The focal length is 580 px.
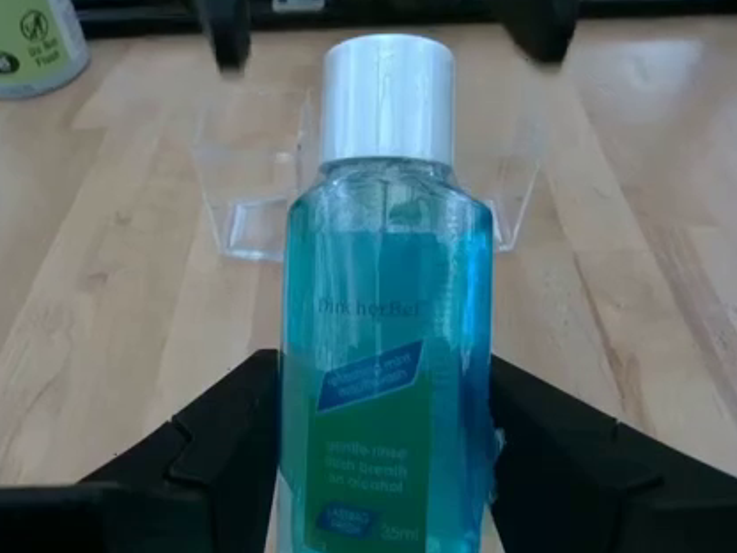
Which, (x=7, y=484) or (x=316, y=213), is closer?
(x=316, y=213)

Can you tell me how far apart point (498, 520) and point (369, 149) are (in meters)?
0.062

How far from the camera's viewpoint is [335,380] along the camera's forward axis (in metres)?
0.084

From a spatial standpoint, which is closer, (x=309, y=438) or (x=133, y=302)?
(x=309, y=438)

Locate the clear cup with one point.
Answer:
(263, 194)

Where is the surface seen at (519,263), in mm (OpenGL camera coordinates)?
(87, 8, -344)

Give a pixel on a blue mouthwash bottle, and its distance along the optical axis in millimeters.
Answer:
(381, 316), 83 millimeters

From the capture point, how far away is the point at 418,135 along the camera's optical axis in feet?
0.291

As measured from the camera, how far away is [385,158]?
0.088 meters

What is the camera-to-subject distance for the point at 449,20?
1.775 ft

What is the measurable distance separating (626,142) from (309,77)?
253 mm

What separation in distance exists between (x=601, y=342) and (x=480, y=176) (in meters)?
0.143

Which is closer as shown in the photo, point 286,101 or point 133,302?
point 133,302

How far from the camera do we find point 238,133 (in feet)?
1.416

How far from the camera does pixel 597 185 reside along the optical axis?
0.391m

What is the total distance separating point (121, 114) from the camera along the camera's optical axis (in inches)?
17.70

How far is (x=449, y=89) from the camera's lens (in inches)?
3.69

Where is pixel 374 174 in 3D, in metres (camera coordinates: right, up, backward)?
(0.001, 0.015, -0.087)
